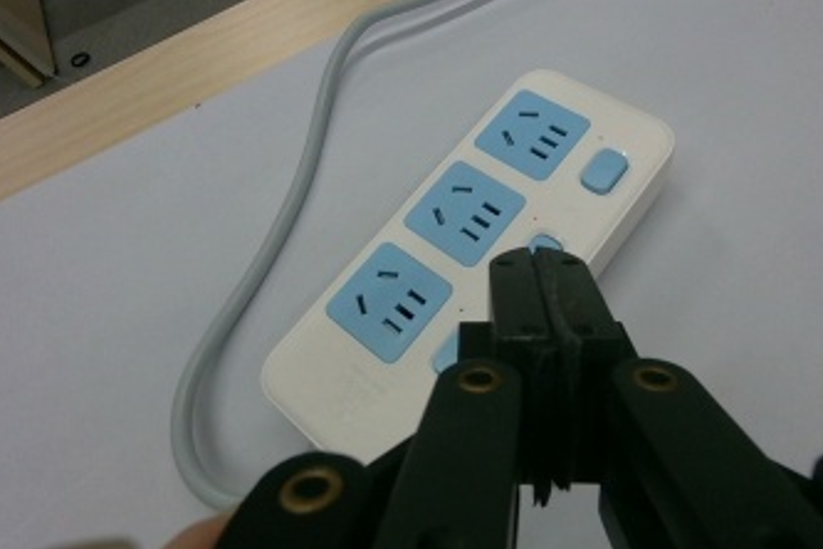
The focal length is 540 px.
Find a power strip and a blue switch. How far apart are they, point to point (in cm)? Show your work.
Power strip: pixel (549, 179), depth: about 19.8 cm
Blue switch: pixel (606, 166), depth: about 19.5 cm
Gap in the image plane: about 2.1 cm
Depth gap = 19.8 - 19.5 = 0.3 cm
Straight-line distance = sqrt(gap in the image plane^2 + depth gap^2) = sqrt(2.1^2 + 0.3^2) = 2.1 cm
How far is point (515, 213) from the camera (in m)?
0.193
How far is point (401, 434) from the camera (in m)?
0.166
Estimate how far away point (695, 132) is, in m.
0.237
